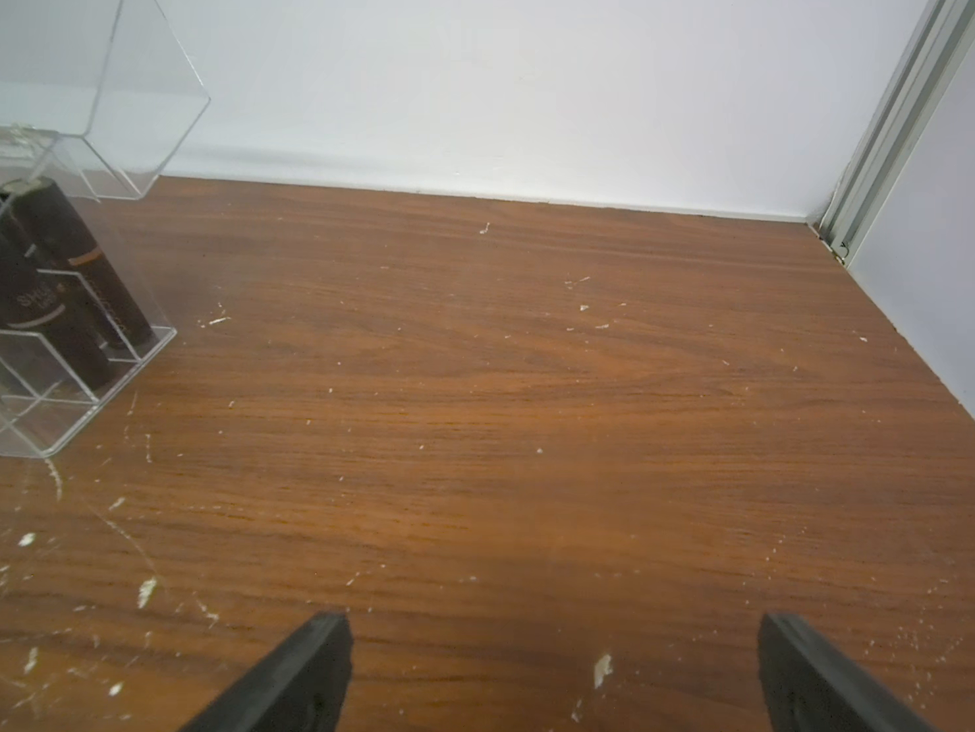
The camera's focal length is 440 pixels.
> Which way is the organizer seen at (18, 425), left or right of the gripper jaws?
left
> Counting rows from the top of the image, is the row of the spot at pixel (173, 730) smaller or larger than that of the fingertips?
larger
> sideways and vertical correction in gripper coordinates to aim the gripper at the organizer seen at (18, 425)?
left: 25 cm and down: 2 cm
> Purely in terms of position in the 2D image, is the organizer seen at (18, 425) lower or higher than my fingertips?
higher
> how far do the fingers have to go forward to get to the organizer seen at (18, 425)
11 cm
